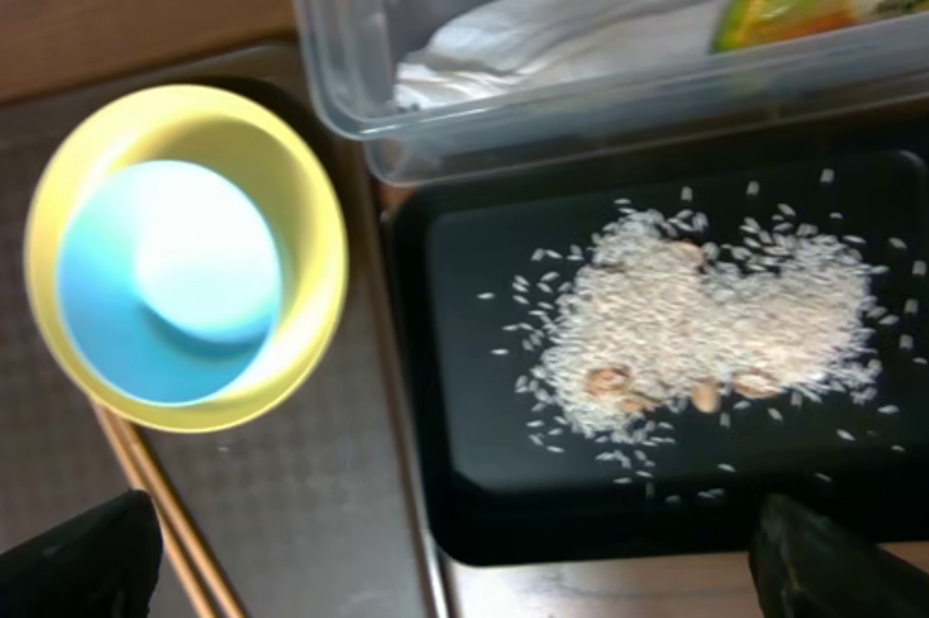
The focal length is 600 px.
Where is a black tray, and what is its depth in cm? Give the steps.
Location: (530, 506)
Edge pixels: (700, 144), (727, 549)
Apparent size = √((727 − 700)² + (549 − 144)²) = 406 px
Real size ≈ 20.0 cm
Distance from the camera = focal length × real size / apparent size = 600 × 20.0 / 406 = 29.6 cm
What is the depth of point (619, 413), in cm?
31.4
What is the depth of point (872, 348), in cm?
29.4
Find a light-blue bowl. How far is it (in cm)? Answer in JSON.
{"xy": [171, 282], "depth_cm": 34.1}
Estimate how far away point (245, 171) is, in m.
0.33
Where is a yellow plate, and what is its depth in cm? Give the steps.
Location: (180, 123)
Edge pixels: (185, 86), (185, 432)
Apparent size = 432 − 86 = 346 px
Real size ≈ 18.8 cm
Distance from the camera = focal length × real size / apparent size = 600 × 18.8 / 346 = 32.6 cm
